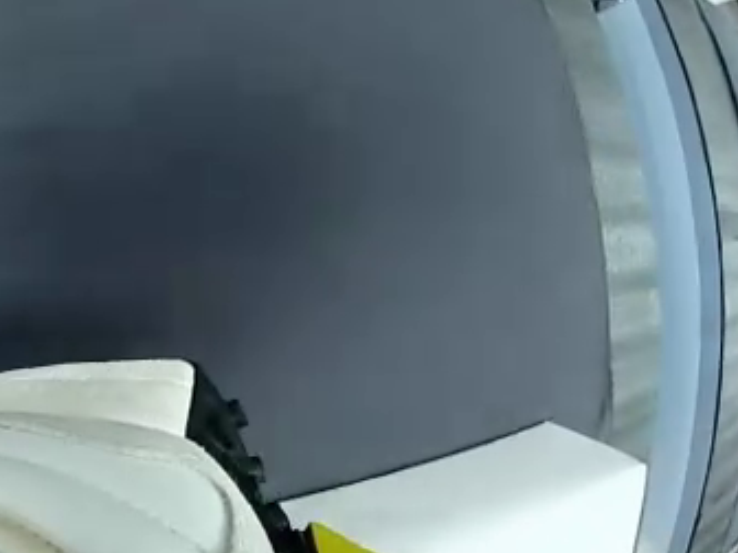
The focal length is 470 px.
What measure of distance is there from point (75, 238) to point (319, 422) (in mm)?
246

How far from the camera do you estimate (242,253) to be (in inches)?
13.65

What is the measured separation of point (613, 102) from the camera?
519 mm

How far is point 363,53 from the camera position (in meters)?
0.39

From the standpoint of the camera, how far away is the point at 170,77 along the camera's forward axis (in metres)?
0.33

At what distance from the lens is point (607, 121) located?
0.51 metres

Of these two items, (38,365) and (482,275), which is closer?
(38,365)

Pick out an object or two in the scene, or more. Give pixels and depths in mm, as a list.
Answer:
- white box (517, 514): 288 mm

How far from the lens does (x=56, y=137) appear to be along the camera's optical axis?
0.29m

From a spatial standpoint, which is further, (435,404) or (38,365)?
(435,404)

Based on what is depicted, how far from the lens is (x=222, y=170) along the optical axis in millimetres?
343

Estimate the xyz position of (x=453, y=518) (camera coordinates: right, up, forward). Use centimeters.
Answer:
(6.8, -16.8, 29.7)

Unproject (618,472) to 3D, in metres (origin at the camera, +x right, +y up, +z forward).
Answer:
(0.214, -0.147, 0.319)

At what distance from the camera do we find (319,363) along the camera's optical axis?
0.37 m

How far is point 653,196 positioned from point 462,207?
33.2 centimetres

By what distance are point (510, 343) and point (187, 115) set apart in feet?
1.16

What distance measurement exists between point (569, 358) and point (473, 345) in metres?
0.13
